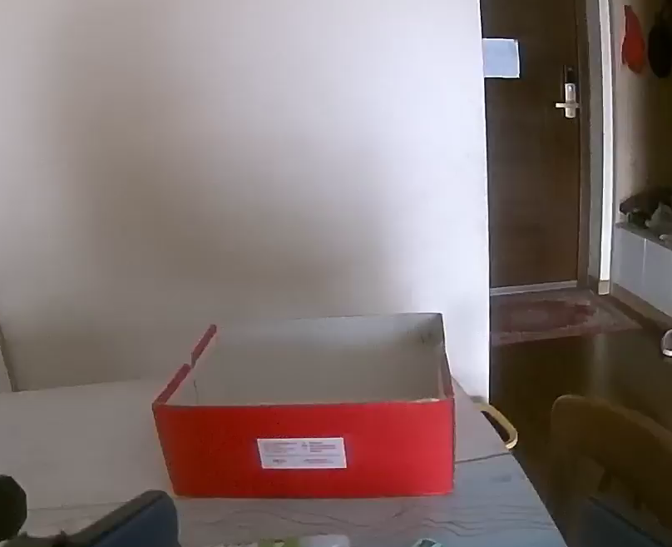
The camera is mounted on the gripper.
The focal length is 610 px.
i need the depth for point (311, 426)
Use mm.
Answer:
Somewhere near 532 mm.
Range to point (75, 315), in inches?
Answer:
Looks like 57.7 in.
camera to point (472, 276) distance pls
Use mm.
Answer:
Close to 1541 mm.
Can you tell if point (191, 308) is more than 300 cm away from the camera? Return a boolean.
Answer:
False
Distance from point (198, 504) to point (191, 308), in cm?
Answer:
Roughly 95.9 cm in a straight line.
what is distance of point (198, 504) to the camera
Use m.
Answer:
Close to 0.570 m.
